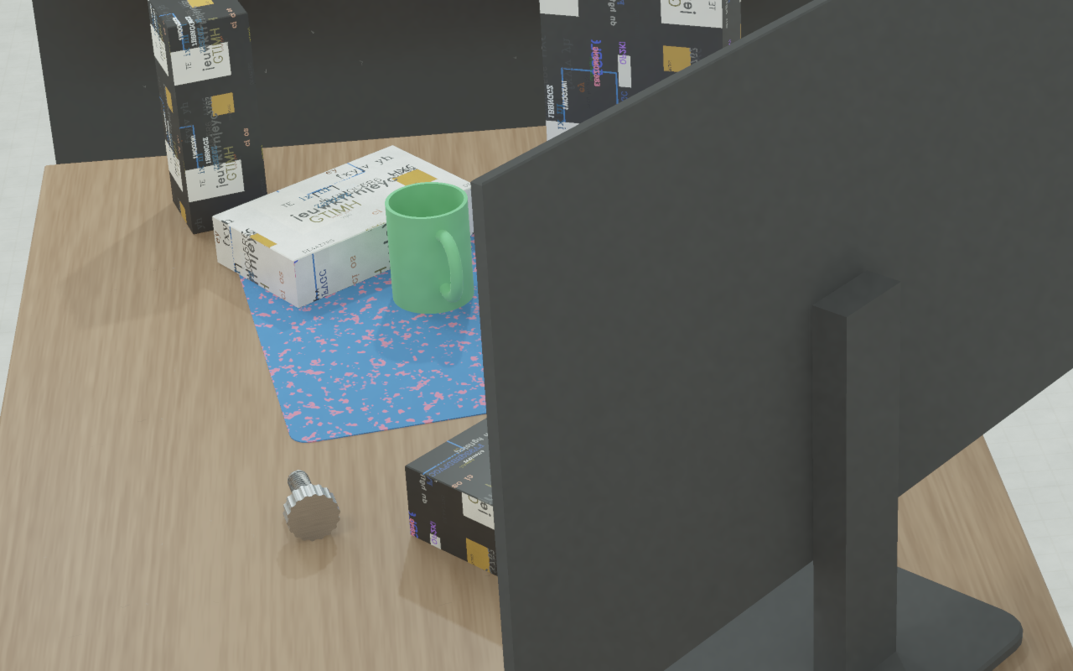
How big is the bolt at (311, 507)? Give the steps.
Real size: about 4.1 cm
Edge pixels: (311, 484), (311, 540)
Size in the image = 540 - 484 = 56 px
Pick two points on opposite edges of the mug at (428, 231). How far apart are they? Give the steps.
Real size: about 10.9 cm
Edge pixels: (424, 182), (435, 313)
Size in the image = sqrt((435 - 424)^2 + (313 - 182)^2) = 131 px
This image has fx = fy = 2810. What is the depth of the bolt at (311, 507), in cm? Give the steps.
Distance from the camera = focal length * real size / size in the image = 2810 * 4.1 / 56 = 205.7 cm
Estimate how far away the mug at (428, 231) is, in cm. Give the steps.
Distance from the camera = focal length * real size / size in the image = 2810 * 10.9 / 131 = 233.8 cm
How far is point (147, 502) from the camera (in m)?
2.037
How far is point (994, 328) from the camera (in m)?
1.843
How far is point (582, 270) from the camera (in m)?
1.484
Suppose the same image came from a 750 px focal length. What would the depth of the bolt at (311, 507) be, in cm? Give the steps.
Distance from the camera = focal length * real size / size in the image = 750 * 4.1 / 56 = 54.9 cm
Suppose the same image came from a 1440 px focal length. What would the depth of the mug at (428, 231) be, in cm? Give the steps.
Distance from the camera = focal length * real size / size in the image = 1440 * 10.9 / 131 = 119.8 cm
